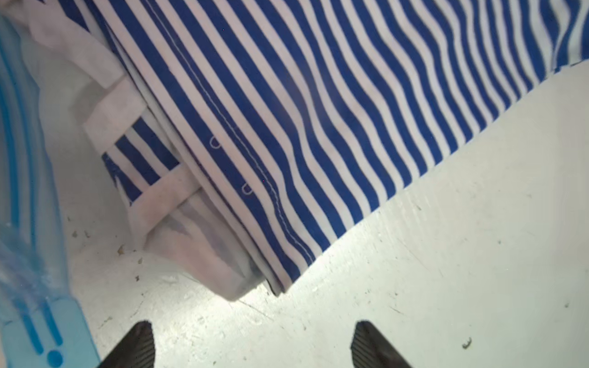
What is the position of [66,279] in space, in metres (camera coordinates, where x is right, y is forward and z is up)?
(-0.100, 0.123, -0.039)

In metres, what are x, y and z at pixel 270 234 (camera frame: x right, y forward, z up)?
(-0.012, 0.140, -0.021)

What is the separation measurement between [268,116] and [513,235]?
158mm

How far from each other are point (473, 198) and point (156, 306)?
172 millimetres

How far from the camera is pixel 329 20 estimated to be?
128mm

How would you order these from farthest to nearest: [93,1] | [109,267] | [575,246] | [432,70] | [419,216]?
[575,246] → [419,216] → [432,70] → [109,267] → [93,1]

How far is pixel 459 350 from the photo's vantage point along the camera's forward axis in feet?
0.639

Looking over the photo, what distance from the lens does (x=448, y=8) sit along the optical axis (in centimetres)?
14.4

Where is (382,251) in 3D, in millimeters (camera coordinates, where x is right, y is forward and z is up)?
(44, 170, -32)

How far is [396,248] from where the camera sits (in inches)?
6.79

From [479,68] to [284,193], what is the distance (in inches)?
4.38

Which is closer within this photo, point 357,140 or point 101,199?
point 101,199

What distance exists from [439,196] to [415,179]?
19mm

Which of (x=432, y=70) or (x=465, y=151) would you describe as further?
(x=465, y=151)

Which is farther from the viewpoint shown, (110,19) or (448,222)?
(448,222)

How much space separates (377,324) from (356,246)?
1.69 inches

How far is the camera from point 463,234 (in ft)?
0.605

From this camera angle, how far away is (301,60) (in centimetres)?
12.8

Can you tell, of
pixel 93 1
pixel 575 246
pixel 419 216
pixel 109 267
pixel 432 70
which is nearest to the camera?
pixel 93 1

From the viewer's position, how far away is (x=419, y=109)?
0.153m

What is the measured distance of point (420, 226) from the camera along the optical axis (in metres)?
0.175

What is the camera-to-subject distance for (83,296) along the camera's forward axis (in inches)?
4.97
